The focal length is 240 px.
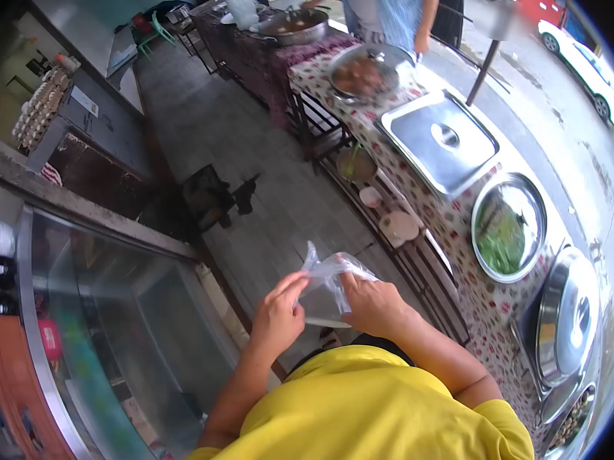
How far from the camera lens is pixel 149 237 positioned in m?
0.860

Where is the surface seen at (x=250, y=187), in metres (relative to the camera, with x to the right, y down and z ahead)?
(-0.373, -0.287, 1.541)

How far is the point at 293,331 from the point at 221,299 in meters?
1.070

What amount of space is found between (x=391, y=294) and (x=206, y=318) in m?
1.030

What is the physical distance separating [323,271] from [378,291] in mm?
118

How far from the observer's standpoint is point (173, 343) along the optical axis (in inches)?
39.24

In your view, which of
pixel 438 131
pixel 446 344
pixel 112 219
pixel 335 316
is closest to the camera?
pixel 446 344

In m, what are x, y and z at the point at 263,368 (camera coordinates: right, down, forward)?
(-0.059, 0.194, 0.286)

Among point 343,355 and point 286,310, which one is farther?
point 343,355

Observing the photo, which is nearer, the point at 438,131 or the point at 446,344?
the point at 446,344

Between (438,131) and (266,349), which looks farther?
(438,131)

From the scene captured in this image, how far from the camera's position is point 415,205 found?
608 mm

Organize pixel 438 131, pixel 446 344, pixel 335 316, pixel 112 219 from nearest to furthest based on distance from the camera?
1. pixel 446 344
2. pixel 335 316
3. pixel 438 131
4. pixel 112 219

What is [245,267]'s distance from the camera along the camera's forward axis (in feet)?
4.363

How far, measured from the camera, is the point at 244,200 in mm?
1508

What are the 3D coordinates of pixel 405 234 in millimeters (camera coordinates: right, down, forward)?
(494, 20, 1113)

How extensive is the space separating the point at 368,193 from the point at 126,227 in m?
1.152

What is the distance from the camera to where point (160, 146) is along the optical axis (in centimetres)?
169.4

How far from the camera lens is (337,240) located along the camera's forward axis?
137.1 cm

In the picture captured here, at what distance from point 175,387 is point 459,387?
4.467 feet

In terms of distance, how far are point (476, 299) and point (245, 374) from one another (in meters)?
0.633

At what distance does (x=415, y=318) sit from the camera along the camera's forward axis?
0.897 ft

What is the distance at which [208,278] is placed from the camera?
128.8 cm
